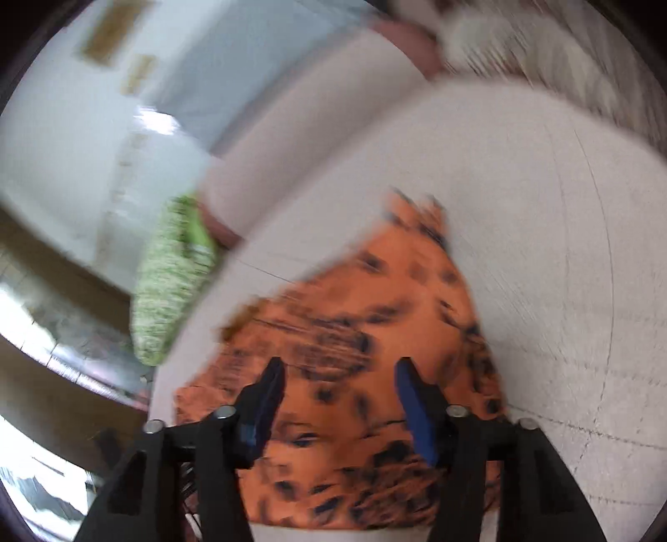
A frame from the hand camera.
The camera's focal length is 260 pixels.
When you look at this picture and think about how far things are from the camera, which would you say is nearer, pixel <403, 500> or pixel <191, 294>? The closer one is pixel <403, 500>.
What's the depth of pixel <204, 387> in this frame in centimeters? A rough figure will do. Approximately 35 cm.
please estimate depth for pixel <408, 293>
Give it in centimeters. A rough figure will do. About 17 cm from the camera.
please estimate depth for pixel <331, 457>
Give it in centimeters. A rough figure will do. Estimated at 15 cm.
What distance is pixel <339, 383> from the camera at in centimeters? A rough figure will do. Around 18 cm.
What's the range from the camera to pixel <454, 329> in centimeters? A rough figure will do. 14 cm from the camera.
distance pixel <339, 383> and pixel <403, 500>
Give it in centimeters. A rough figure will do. About 10 cm apart.
